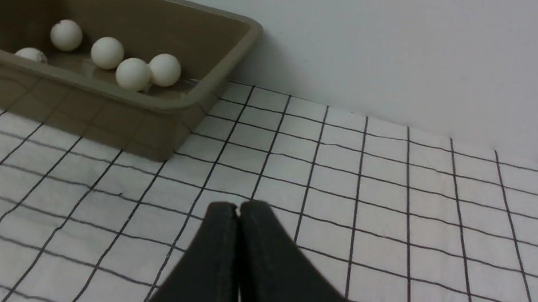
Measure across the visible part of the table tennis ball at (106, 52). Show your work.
True size ≈ 4.0 cm
Opposite edges: (95, 64), (118, 41)
Size in the image = √((118 − 95)² + (64 − 41)²) = 33 px
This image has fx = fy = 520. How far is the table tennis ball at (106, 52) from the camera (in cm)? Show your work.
Distance from the camera = focal length × true size / size in the image = 520 × 4.0 / 33 = 63.0 cm
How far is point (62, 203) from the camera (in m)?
0.46
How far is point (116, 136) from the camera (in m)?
0.52
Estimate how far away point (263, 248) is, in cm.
9.2
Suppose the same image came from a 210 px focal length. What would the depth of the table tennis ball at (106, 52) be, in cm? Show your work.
Distance from the camera = focal length × true size / size in the image = 210 × 4.0 / 33 = 25.5 cm
